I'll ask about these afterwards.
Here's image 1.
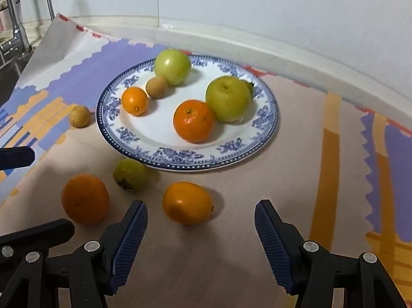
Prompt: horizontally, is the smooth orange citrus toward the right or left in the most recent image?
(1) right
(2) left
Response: 2

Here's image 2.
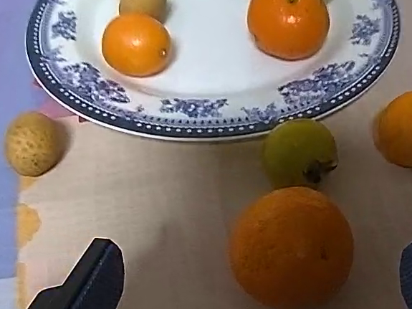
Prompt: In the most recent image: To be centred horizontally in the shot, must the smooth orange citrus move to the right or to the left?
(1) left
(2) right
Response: 1

